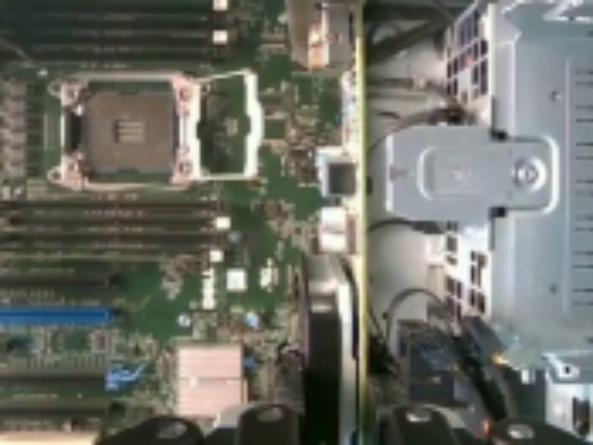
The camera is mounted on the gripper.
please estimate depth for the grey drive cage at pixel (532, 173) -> The depth is 29.8 centimeters.
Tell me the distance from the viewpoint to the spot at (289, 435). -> 10.1 centimeters.
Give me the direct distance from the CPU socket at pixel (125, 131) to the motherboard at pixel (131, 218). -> Looks like 5.5 centimeters.
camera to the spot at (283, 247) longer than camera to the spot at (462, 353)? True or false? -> True.
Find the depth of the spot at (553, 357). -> 26.4 centimeters.
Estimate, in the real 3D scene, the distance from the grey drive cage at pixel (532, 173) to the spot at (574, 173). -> Around 2.2 centimeters.
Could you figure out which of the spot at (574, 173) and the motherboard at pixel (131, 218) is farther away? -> I think the motherboard at pixel (131, 218).
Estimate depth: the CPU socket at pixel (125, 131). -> It's roughly 37.2 centimeters from the lens.
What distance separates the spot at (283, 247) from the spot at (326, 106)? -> Around 9.5 centimeters.
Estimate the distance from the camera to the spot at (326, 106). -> Roughly 37.5 centimeters.
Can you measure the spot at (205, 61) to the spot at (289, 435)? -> About 30.7 centimeters apart.
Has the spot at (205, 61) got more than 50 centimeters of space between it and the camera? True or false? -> False.
